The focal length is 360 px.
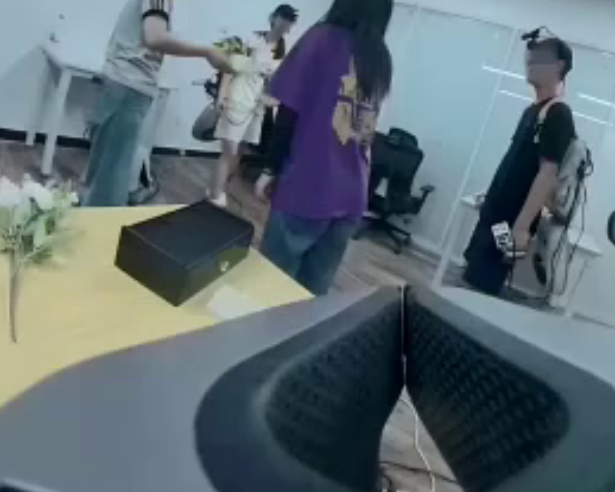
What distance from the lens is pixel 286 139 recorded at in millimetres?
1170

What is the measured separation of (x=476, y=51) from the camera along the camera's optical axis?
3.075m

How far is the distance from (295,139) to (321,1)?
4.125 metres

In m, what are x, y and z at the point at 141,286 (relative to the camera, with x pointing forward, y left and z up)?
(0.686, 0.298, -0.083)

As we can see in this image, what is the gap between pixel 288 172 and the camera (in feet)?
3.931

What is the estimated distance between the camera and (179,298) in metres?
0.670

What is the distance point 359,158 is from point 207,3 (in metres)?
2.934

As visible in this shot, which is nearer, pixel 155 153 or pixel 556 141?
pixel 556 141

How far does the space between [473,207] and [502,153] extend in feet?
3.876

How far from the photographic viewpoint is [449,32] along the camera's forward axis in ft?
10.462

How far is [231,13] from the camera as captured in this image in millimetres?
3281

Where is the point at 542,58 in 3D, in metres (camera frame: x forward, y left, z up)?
(1.338, -1.142, 0.864)

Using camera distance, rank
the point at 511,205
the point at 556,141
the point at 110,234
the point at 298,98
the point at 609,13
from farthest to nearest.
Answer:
the point at 609,13
the point at 511,205
the point at 556,141
the point at 298,98
the point at 110,234

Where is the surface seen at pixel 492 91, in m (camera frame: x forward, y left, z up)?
(3.067, -1.854, 1.487)

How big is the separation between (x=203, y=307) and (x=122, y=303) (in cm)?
13.7

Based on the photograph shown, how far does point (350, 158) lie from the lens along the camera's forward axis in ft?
3.950

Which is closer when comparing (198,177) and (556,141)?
(556,141)

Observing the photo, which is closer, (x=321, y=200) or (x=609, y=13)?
(x=321, y=200)

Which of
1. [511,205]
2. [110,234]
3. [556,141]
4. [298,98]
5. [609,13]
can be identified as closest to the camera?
[110,234]

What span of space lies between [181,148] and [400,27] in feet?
9.316

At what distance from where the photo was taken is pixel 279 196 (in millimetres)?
1237

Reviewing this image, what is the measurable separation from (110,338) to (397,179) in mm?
2940

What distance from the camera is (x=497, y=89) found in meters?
3.033
